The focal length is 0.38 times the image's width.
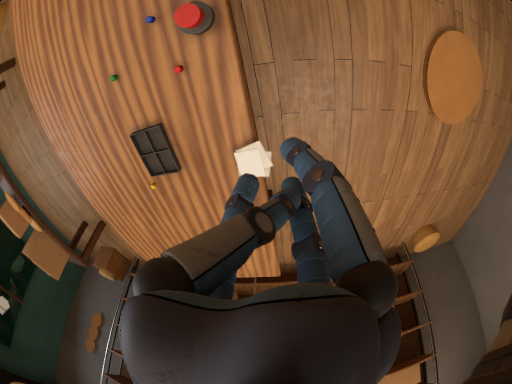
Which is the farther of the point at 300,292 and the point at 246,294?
the point at 246,294

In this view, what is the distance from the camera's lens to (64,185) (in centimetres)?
183.8

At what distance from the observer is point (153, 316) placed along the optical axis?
0.100 feet

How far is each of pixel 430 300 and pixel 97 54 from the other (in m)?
4.399

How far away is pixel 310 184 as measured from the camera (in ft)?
0.264

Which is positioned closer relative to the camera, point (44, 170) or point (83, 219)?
point (44, 170)

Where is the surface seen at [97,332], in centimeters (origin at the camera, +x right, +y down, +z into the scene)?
(-326.1, 289.0, 221.7)

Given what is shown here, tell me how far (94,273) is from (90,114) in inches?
205.25

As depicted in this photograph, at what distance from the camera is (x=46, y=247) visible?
1266 mm

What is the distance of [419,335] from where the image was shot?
1.488 meters

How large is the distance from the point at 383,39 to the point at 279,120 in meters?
0.984

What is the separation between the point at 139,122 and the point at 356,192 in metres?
1.831

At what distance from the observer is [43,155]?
4.798 feet

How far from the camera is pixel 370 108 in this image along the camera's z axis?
1.152m

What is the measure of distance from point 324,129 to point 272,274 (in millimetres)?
1096

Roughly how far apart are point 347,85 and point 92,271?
616.7 cm

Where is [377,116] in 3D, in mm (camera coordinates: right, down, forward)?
(924, -574, 1184)

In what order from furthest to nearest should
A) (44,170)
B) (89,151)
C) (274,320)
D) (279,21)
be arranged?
1. (44,170)
2. (279,21)
3. (89,151)
4. (274,320)

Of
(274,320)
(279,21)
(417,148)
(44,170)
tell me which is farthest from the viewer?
(44,170)

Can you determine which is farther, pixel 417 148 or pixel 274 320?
pixel 417 148

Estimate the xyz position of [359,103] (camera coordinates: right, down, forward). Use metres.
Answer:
(0.741, -0.633, 1.140)

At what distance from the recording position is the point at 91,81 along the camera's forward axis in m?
0.396

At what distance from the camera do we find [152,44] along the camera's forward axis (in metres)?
0.355
